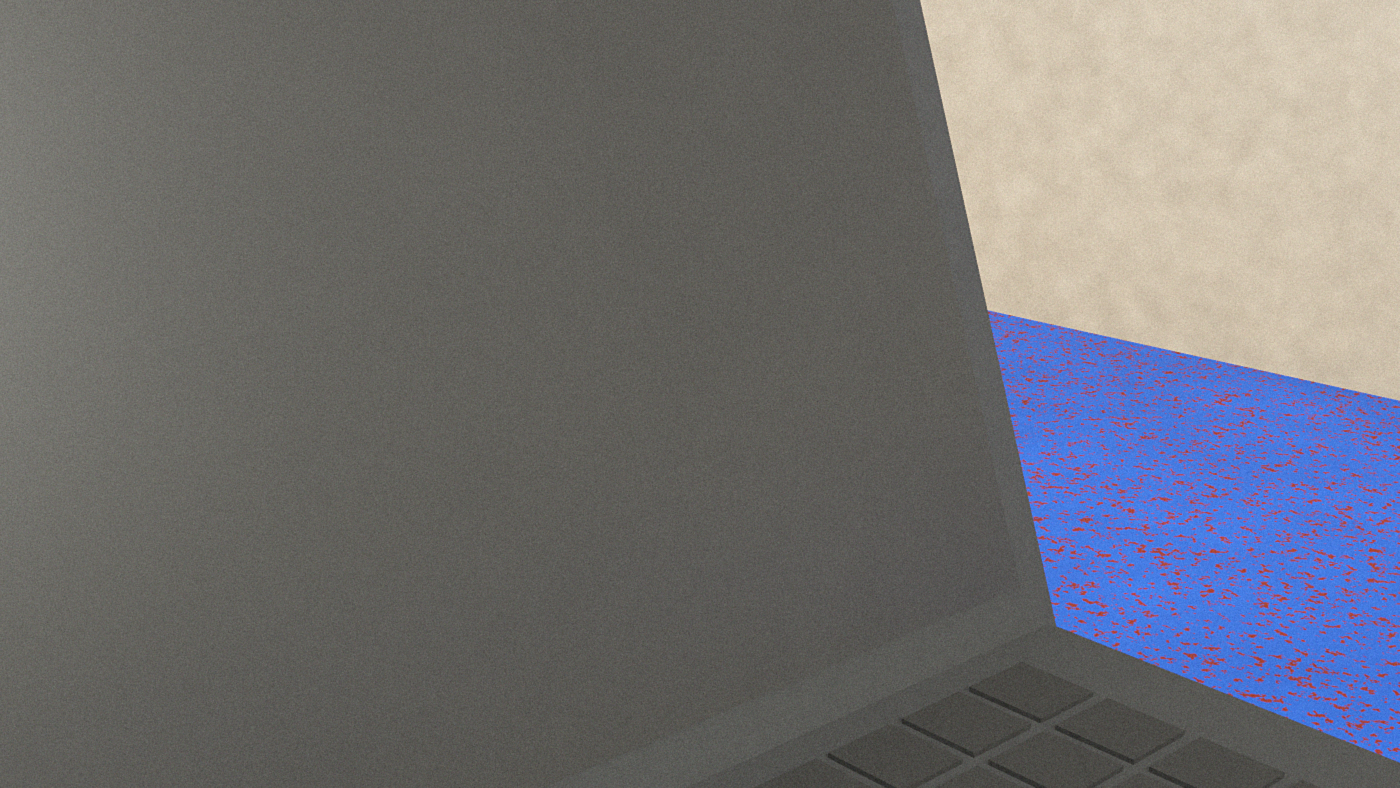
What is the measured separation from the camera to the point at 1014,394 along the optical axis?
1.767 ft

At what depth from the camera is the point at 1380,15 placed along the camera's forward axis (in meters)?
2.876

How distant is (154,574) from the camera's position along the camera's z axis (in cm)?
22.8

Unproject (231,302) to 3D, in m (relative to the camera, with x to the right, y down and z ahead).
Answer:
(-0.064, -0.013, 0.240)

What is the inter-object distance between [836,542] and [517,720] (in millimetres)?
75

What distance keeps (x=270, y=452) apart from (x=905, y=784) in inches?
4.57

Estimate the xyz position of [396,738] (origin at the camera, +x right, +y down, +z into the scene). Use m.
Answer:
(-0.043, 0.049, 0.248)

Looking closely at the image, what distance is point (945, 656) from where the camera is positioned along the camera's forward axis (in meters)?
0.327

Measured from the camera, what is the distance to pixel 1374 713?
0.341 metres

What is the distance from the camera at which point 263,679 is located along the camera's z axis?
0.774 feet

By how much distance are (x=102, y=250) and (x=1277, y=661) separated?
0.251 meters

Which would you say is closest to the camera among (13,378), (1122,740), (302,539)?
(13,378)

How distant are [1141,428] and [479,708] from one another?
30.2 centimetres

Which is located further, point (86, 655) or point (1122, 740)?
point (1122, 740)

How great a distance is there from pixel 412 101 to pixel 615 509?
7.1 centimetres

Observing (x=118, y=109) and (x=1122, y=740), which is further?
(x=1122, y=740)

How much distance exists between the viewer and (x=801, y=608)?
0.303 metres

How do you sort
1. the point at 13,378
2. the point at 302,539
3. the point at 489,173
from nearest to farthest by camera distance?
the point at 13,378
the point at 302,539
the point at 489,173

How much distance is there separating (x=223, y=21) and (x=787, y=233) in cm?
11.0

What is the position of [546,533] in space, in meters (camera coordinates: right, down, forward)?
(-0.024, 0.022, 0.270)

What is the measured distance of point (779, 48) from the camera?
317 mm

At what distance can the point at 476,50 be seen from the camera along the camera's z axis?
10.72 inches

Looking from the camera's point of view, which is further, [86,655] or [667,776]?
[667,776]
